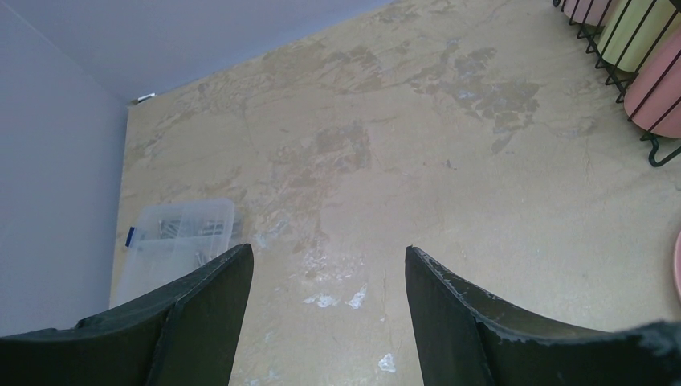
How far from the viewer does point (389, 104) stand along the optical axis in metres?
0.48

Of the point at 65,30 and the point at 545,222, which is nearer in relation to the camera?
the point at 545,222

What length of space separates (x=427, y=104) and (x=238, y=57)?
14.15 inches

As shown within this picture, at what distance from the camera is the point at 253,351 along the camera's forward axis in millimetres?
382

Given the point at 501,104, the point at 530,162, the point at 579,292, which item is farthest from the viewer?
the point at 501,104

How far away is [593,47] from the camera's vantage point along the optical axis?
42.0 centimetres

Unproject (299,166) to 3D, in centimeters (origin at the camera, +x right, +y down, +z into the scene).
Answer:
(-6.2, -3.9, 47.8)

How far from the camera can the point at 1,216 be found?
1.270ft

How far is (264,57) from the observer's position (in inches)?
23.73

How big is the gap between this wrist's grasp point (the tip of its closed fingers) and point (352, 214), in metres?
0.28

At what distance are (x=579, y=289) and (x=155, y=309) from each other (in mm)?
373

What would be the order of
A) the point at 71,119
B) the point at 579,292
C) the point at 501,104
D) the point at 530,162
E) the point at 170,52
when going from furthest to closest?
the point at 170,52 → the point at 71,119 → the point at 501,104 → the point at 530,162 → the point at 579,292

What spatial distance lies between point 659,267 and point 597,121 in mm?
172

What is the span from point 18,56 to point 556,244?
0.72m

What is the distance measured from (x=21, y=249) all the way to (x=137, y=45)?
35.7 centimetres

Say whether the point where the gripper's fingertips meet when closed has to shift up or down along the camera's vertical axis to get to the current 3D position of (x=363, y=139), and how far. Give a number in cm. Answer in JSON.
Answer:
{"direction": "up", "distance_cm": 9.9}

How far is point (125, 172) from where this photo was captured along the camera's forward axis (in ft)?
1.84

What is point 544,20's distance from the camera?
0.48m

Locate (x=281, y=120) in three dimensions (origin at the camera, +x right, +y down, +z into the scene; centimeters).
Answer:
(-9.6, -11.2, 52.6)

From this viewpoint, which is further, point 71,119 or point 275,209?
point 71,119

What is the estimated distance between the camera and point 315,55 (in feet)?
1.87

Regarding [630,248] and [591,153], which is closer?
[630,248]

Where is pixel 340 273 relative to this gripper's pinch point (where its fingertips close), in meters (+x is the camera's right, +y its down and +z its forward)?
(0.003, 0.066, 0.248)

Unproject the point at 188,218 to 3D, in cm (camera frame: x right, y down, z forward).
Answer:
(-19.6, 3.0, 43.2)

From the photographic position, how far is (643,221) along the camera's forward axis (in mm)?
340

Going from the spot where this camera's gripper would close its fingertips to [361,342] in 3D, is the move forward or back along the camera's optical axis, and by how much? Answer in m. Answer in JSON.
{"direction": "forward", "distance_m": 0.210}

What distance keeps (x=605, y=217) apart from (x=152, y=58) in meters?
0.70
